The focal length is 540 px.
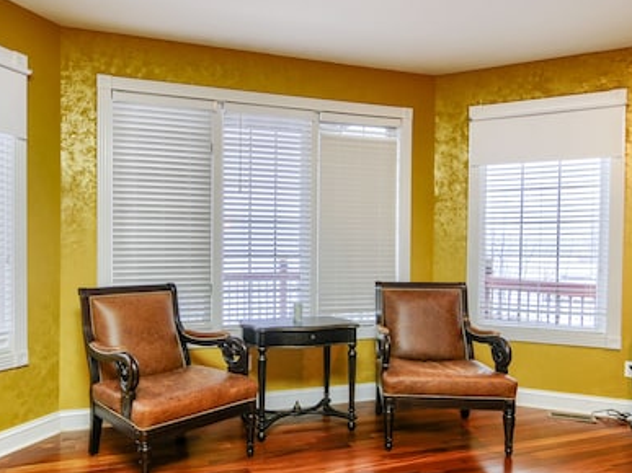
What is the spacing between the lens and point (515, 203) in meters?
4.23

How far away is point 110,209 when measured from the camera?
11.5 ft

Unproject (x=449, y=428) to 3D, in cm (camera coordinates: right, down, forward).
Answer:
(91, 132, 365)

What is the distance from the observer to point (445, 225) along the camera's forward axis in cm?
448

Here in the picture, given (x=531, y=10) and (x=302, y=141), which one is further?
(x=302, y=141)

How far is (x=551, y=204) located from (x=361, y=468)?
245cm

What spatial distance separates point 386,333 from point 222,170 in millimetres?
1614

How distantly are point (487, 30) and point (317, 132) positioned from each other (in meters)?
1.34

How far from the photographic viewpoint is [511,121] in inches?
167

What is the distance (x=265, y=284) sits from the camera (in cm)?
397

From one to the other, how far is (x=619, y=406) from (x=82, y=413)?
3.77 meters

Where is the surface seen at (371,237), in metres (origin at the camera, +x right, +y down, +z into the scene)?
(0.44, 0.01, 4.32)

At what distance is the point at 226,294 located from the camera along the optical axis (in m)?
3.85

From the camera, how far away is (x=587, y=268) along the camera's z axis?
4006 mm

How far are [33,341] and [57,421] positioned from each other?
1.88 feet

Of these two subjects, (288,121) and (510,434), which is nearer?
(510,434)

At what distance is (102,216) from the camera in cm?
349

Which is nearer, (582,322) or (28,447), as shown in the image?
(28,447)

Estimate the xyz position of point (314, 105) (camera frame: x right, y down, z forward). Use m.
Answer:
(-0.02, -0.99, 4.11)

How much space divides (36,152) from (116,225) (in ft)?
2.14

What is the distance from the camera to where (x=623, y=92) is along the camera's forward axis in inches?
155
